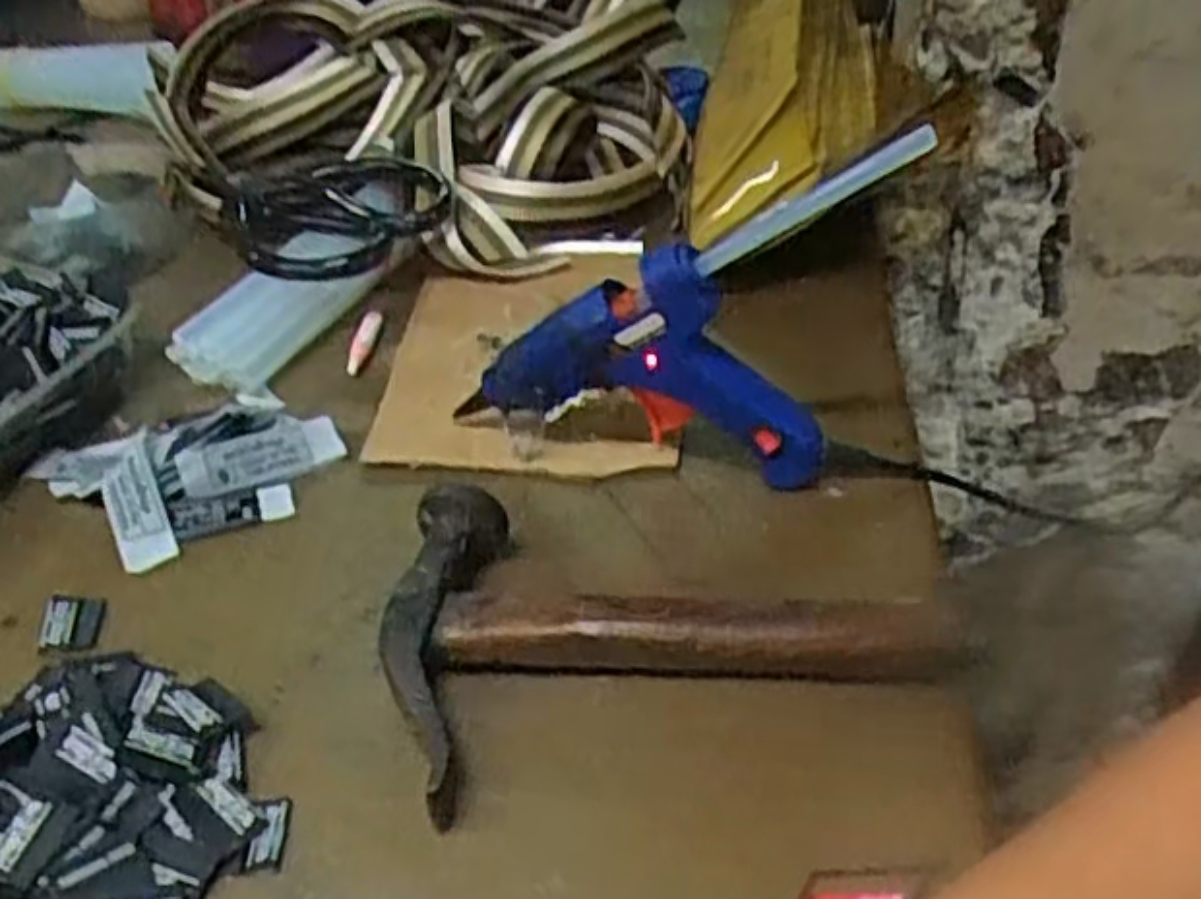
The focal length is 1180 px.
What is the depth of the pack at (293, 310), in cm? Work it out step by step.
Endpoints: (179, 369), (397, 199)
Physical size ≈ 12.6 cm
Apparent size = sqrt((397 - 179)^2 + (369 - 199)^2) = 276 px
Distance from the camera = focal length * physical size / apparent size = 1180 * 12.6 / 276 = 53.9 cm
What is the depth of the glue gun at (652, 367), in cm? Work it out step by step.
Endpoints: (481, 373), (825, 453)
Physical size ≈ 13.4 cm
Apparent size = sqrt((825 - 481)^2 + (453 - 373)^2) = 353 px
Distance from the camera = focal length * physical size / apparent size = 1180 * 13.4 / 353 = 44.8 cm
